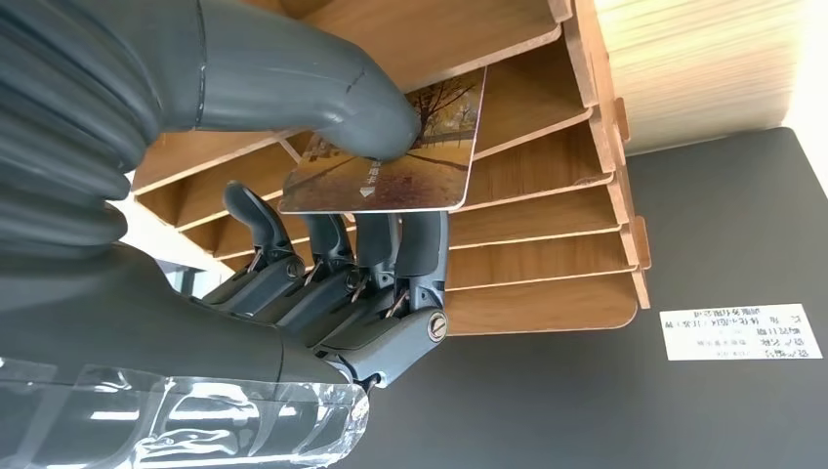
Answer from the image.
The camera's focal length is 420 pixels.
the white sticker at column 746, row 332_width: 2.8 cm
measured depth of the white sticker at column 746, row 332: 22.3 cm
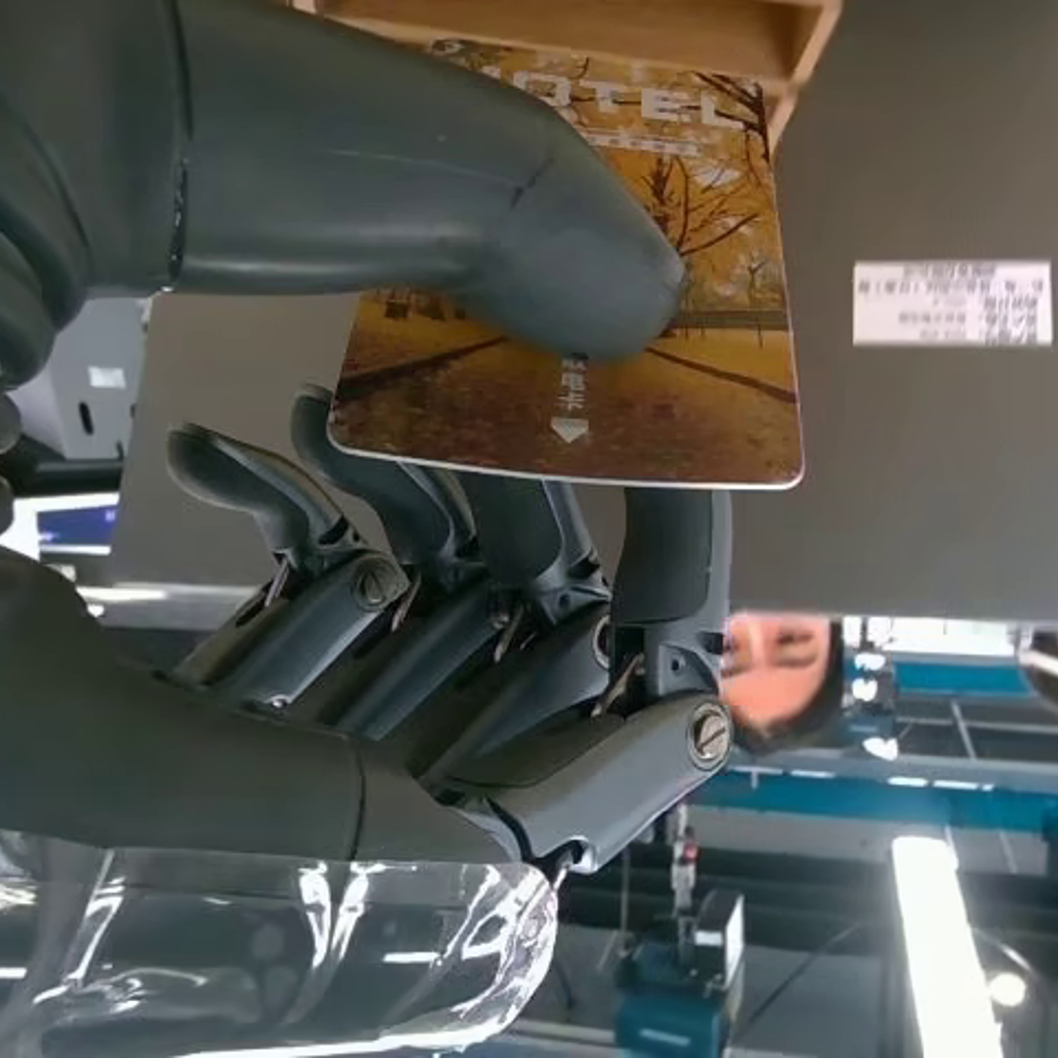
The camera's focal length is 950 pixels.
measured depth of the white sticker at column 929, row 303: 32.0 cm
